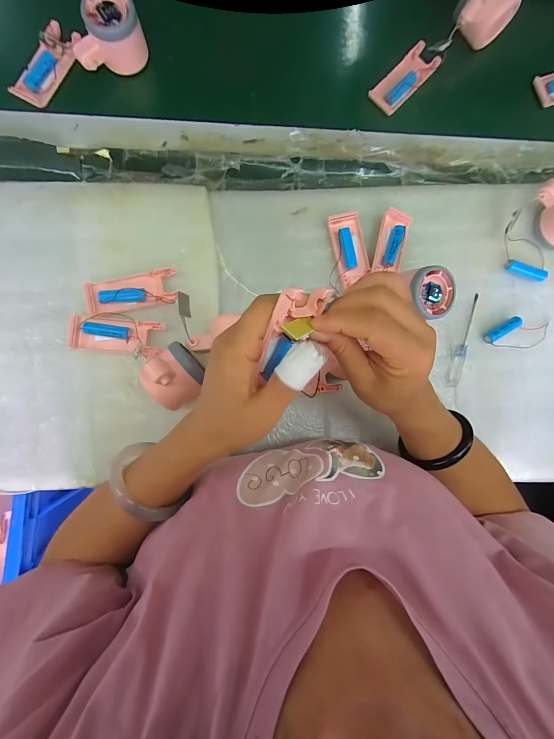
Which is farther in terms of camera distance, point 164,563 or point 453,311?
point 453,311

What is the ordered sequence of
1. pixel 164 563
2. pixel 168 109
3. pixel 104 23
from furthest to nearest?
pixel 168 109 > pixel 104 23 > pixel 164 563

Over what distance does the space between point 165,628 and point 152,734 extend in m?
0.04

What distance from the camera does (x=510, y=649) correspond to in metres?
0.17

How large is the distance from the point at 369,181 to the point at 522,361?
0.30 m

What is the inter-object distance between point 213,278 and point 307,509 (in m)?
0.28

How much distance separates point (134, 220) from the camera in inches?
15.14

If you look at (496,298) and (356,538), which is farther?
(496,298)

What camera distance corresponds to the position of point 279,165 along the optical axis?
409 millimetres

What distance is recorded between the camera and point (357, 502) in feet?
0.83

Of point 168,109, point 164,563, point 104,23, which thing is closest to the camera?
point 164,563

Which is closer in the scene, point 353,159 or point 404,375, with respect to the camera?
point 404,375

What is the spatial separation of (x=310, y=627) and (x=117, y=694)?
9.8 cm

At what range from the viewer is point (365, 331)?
20.8 centimetres

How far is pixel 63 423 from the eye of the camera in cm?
37.5

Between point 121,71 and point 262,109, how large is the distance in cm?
21.2

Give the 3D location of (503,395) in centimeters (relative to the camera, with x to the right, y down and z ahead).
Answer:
(28.9, 3.3, 41.4)

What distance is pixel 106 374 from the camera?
374mm

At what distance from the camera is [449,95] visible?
487 mm

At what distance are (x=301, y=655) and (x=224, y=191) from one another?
0.44 m

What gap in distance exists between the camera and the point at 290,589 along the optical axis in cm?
19.6

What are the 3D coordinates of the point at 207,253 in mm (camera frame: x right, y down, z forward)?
(-83, -140, 391)

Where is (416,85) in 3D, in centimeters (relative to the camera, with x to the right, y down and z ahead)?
(18.1, -36.8, 42.0)
